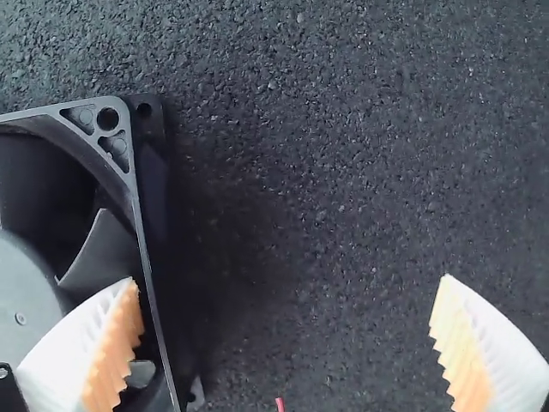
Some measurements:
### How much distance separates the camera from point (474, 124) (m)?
0.118

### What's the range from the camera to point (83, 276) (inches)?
3.9

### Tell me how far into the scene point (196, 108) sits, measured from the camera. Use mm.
116

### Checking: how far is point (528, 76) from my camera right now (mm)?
114

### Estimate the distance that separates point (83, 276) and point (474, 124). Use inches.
4.2

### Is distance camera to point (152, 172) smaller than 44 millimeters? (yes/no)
no

